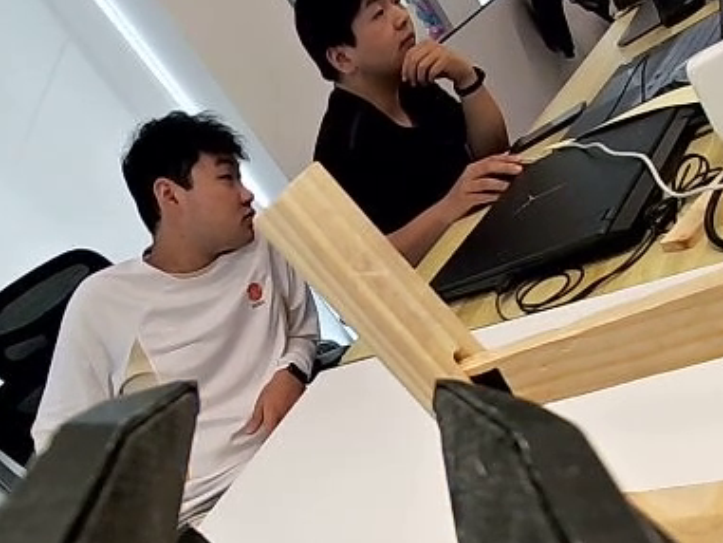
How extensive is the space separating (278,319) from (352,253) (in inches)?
35.54

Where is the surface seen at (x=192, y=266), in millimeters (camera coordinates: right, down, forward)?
(-311, -9, 1050)

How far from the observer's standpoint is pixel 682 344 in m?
0.185

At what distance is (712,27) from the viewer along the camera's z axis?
3.166 feet

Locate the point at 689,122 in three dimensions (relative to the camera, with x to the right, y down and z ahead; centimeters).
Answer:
(34.7, -15.3, 67.7)

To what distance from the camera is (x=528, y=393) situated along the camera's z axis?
0.709 ft

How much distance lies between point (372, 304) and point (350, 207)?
1.50 inches

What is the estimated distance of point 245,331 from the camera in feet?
3.454

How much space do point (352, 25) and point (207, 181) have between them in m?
0.380

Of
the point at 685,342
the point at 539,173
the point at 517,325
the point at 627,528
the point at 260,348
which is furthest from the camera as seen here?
the point at 260,348

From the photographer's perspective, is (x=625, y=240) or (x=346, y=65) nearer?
(x=625, y=240)

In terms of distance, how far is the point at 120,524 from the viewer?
0.207ft

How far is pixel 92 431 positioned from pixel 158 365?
3.210 ft

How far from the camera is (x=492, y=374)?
0.218 metres

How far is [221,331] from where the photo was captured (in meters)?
1.029

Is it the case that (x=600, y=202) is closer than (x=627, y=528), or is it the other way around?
(x=627, y=528)

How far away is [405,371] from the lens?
0.217 m

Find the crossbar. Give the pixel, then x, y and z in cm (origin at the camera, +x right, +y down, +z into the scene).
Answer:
(657,327), at (9.1, 1.8, 18.6)
